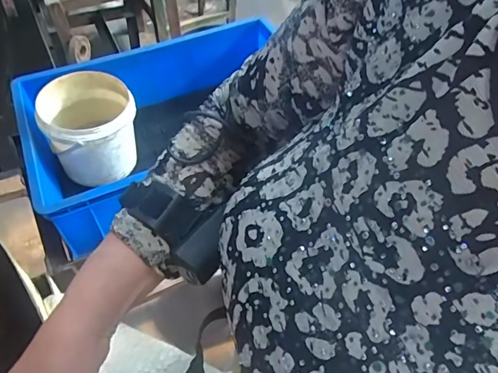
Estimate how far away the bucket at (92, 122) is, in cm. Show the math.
Opposite edges: (85, 70), (85, 186)
Physical size ≈ 20.9 cm
Apparent size = 186 - 70 = 116 px
Focal length ≈ 440 px
Distance = focal length × physical size / apparent size = 440 × 20.9 / 116 = 79.3 cm
